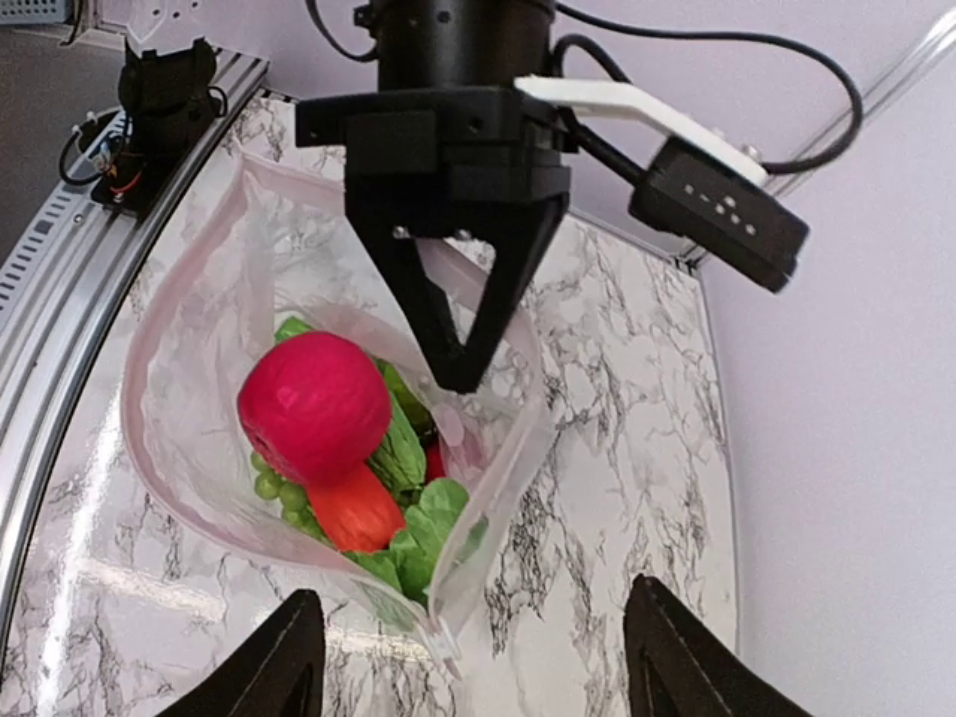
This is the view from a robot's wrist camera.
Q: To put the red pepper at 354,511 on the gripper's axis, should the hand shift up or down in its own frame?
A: Move the gripper down.
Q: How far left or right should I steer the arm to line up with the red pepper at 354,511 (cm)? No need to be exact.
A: 6 centimetres left, roughly.
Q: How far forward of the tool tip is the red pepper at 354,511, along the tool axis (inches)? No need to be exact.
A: Something like 5 inches.
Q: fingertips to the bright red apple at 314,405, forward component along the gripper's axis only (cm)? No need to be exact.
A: Approximately 12 centimetres.
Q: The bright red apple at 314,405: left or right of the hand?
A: Left, that's it.
